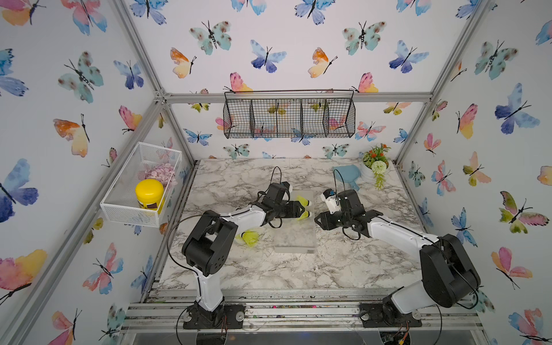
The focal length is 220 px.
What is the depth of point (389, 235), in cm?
56.9
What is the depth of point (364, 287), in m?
0.819
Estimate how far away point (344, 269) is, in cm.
86.2
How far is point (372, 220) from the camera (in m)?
0.633
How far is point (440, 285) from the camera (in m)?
0.443
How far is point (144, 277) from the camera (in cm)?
86.2
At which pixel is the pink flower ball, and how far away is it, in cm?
(165, 173), 70.5 cm
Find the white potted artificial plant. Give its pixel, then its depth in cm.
(375, 162), 101.5 cm
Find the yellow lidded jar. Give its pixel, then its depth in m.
(149, 193), 0.641 m
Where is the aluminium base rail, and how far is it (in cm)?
(272, 309), 78.1 cm
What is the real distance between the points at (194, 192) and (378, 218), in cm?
88.1
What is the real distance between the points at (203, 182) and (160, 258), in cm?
40.3
